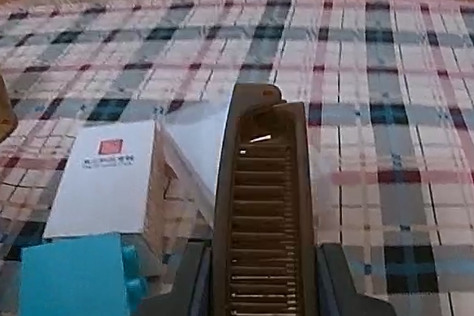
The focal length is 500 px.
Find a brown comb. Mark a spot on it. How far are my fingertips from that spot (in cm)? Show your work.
Where the fingertips would meet: at (262, 266), depth ≈ 12.9 cm
Brown comb: at (263, 235), depth ≈ 11.9 cm
Ahead = object depth − fingertip depth = 11.9 − 12.9 = -1.0 cm
Right of the fingertips ≈ 0.0 cm
Down from the fingertips ≈ -1.1 cm
Distance = √(ahead² + right² + down²) = √((-1.0)² + 0.0² + (-1.1)²) = 1.5 cm
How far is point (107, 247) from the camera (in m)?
0.17
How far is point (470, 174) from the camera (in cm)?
23.2
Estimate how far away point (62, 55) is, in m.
0.36
